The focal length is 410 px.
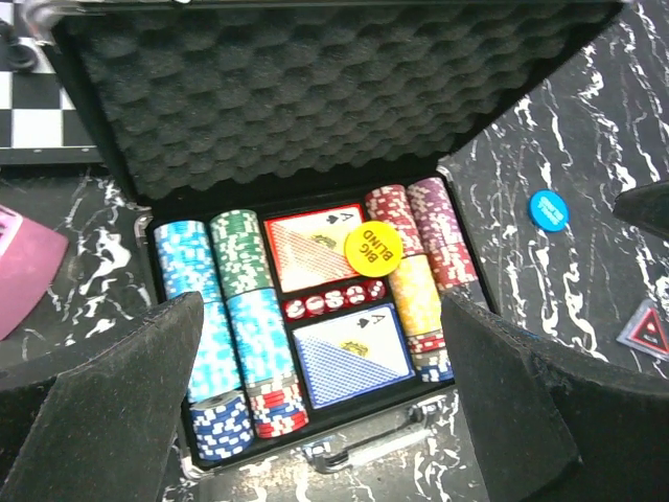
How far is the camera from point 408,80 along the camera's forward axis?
27.5 centimetres

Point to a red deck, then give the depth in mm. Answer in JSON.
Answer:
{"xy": [314, 246], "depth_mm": 364}

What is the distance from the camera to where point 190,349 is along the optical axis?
136mm

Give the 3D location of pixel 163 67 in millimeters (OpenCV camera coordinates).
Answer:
(-81, -93, 202)

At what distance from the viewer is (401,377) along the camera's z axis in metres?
0.35

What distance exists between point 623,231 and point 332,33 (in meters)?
0.47

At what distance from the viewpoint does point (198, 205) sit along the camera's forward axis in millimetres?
336

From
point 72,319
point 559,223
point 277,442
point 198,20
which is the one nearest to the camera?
point 198,20

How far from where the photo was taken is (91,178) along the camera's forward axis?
357 millimetres

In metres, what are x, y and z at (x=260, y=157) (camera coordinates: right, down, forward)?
(-0.052, -0.076, 0.321)

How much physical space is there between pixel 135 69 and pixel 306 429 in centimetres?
26.3

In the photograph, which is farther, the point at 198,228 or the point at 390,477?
the point at 390,477

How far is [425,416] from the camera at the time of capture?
1.166 ft

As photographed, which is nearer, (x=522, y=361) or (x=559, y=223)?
(x=522, y=361)

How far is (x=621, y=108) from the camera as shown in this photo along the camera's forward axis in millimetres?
561

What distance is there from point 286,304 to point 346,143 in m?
0.14

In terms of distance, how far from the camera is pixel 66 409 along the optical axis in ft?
0.23

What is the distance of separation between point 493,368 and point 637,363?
47.4cm

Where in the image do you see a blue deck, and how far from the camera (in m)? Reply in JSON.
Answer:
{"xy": [350, 356], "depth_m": 0.342}
